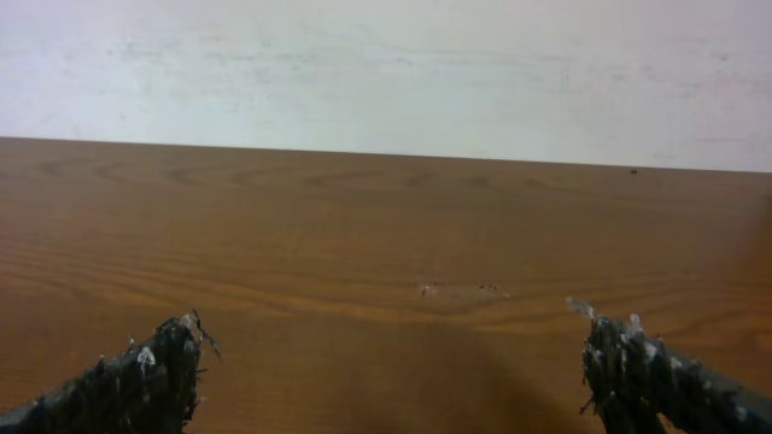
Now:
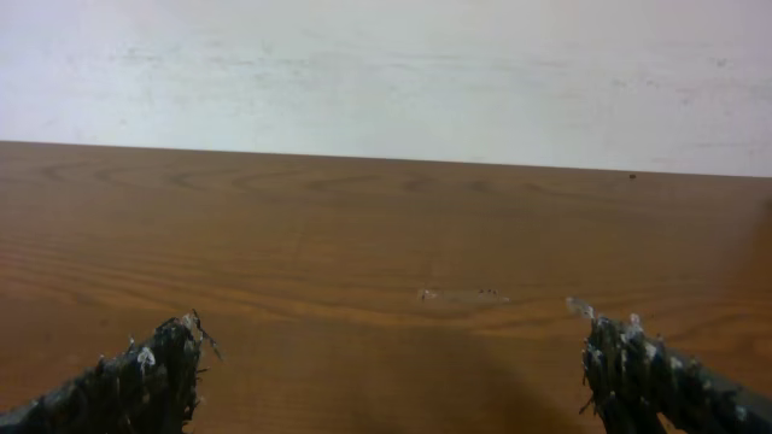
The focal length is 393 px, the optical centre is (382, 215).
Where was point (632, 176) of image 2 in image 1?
[634, 172]
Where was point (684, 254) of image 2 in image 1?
[685, 250]
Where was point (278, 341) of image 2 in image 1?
[277, 337]
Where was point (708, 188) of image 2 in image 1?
[710, 184]
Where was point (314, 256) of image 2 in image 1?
[314, 251]
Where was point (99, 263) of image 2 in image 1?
[99, 259]
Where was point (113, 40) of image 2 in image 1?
[112, 35]
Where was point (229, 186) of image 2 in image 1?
[229, 182]
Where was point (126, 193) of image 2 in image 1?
[125, 189]
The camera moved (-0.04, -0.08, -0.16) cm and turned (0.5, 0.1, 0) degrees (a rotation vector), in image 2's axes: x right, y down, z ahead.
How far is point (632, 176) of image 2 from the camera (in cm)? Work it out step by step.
Same point in image 1: (634, 172)
Lens distortion: small
Without the rotation = (634, 172) rotated by (-0.5, -0.1, 0) degrees = (633, 176)
Parallax in x = 633 - 632 = 1 px, too small to triangulate
Depth by eye ≈ 57.7 cm
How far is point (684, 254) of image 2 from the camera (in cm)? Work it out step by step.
Same point in image 1: (685, 250)
Lens distortion: small
Without the rotation = (685, 250) rotated by (-0.5, -0.1, 0) degrees = (684, 253)
Parallax in y = 253 - 254 = -1 px, too small to triangulate
Depth by eye ≈ 41.5 cm
